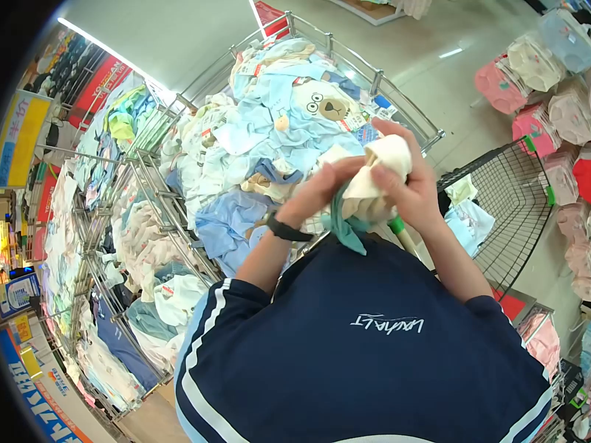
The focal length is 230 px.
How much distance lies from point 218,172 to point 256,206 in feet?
0.55

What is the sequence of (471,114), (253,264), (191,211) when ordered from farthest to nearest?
(471,114) > (191,211) > (253,264)

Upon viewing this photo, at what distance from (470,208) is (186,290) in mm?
1288

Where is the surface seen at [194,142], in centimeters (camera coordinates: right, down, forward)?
(-35.8, -27.6, 70.3)

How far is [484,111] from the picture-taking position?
1217 mm

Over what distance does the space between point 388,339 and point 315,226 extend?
19.31 inches

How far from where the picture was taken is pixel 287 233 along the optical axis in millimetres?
369

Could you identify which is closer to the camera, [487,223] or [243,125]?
[243,125]

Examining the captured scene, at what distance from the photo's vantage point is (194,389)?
14.8 centimetres

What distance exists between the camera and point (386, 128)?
25.1cm

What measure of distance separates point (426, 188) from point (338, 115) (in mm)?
496

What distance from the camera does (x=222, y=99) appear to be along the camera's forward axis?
2.358 ft

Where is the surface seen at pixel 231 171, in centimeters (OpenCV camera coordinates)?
(-19.7, -15.1, 65.7)

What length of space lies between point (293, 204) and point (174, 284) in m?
0.56

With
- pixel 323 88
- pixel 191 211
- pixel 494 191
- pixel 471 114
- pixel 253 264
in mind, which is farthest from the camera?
pixel 471 114

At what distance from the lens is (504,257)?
25.30 inches

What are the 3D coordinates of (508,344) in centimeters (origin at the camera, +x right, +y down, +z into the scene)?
(26.7, 15.6, 15.8)

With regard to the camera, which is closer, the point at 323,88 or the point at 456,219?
the point at 323,88

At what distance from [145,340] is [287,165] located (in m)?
0.90

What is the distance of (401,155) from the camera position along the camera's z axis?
219 mm

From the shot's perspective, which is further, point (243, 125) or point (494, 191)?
point (494, 191)

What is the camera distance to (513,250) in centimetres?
62.0

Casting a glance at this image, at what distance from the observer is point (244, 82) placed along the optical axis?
67.1 cm
